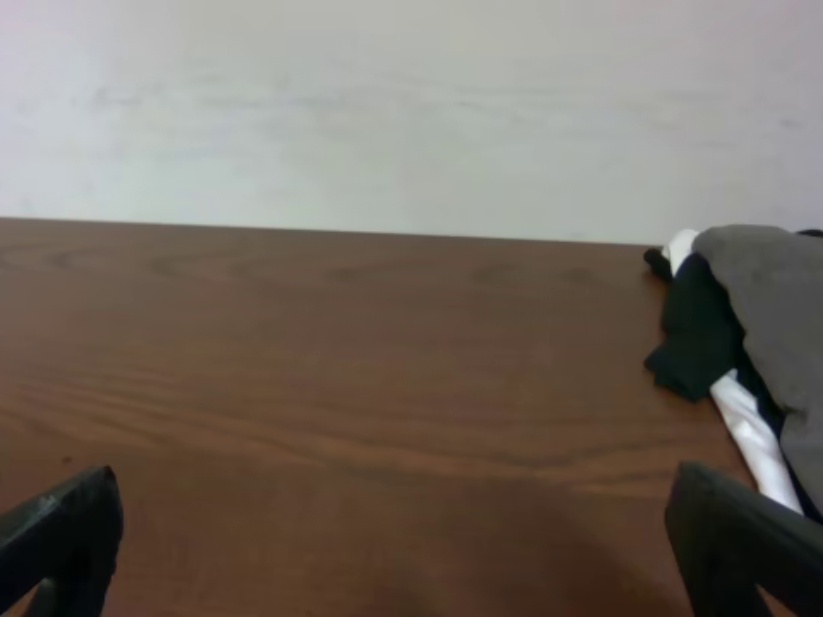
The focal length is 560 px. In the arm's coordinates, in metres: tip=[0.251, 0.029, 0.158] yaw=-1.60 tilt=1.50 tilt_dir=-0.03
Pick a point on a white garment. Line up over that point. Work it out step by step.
White garment: at (734, 401)
Spot straight below the gripper: below the picture
Gap right in the picture: about 0.211 m
Gap up in the picture: about 0.213 m
Picture right, in the arm's axes = (cos(yaw), sin(yaw)) = (cos(-1.60), sin(-1.60)) = (-0.029, -1.000)
Picture up, in the arm's axes = (-sin(yaw), cos(yaw)) = (1.000, -0.029)
Move = gap right * picture right + gap up * picture up = 0.211 * (-0.029, -1.000) + 0.213 * (1.000, -0.029) = (0.207, -0.217) m
New position = tip + move = (0.251, 0.029) + (0.207, -0.217) = (0.458, -0.188) m
Distance to move = sqrt(0.207^2 + (-0.217)^2) = 0.300 m
Lined up already (within 0.02 m)? 0.300 >= 0.02, so no
